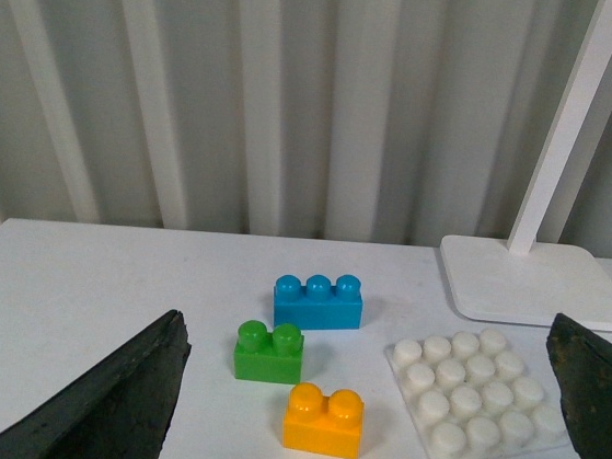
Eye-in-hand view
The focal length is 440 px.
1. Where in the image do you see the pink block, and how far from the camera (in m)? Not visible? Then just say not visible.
not visible
2. Tell me the distance from the viewpoint to the yellow block. Not visible? Then just say not visible.
0.35 m
3. Between the point at (1, 447) and the point at (212, 85), which is at greater depth?
the point at (212, 85)
